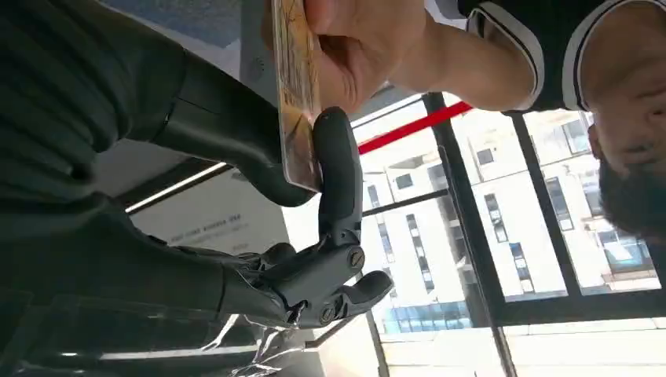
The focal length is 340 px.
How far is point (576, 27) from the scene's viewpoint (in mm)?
595

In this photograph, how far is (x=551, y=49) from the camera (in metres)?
0.619

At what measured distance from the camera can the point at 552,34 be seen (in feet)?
2.008

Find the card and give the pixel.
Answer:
[297,94]
